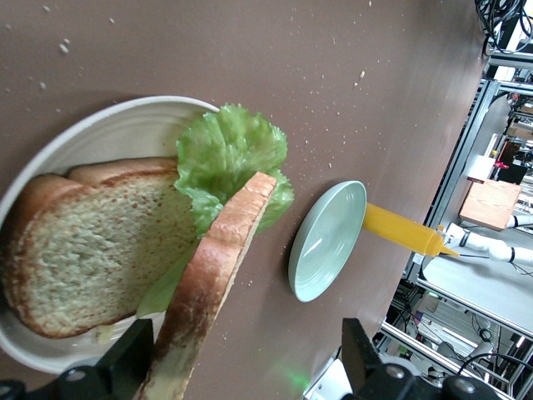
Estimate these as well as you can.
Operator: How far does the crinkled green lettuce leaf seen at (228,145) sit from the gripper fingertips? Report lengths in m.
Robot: About 0.123 m.
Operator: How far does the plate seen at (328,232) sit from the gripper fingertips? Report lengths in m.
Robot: About 0.377 m.
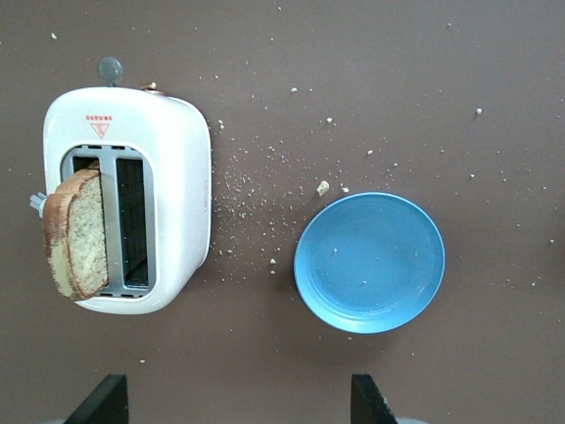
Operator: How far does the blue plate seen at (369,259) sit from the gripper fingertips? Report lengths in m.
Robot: About 0.388 m.
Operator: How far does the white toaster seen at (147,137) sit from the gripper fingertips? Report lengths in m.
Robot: About 0.248 m.
